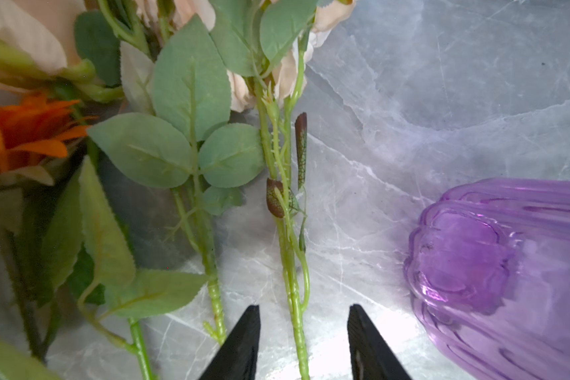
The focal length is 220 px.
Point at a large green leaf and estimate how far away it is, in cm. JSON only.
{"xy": [147, 148], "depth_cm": 10.5}
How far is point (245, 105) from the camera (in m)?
0.130
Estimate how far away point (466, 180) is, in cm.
16.0
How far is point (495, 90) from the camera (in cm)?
16.4
